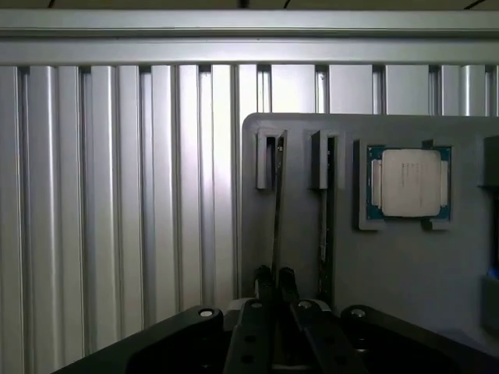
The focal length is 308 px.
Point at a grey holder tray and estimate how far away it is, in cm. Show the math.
Location: (390, 272)
Opposite edges: (242, 230), (490, 236)
Span in the image = sqrt((490 - 242)**2 + (236 - 230)**2) = 248 px
Real span ~ 16.8 cm
Distance from the camera = focal length * real span / span in the image = 308 * 16.8 / 248 = 20.9 cm
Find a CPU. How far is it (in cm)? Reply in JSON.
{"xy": [408, 183], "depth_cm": 19.1}
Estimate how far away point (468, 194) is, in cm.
20.5
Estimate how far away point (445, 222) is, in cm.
19.5
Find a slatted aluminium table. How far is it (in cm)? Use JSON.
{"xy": [117, 195], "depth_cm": 20.6}
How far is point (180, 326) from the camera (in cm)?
9.1
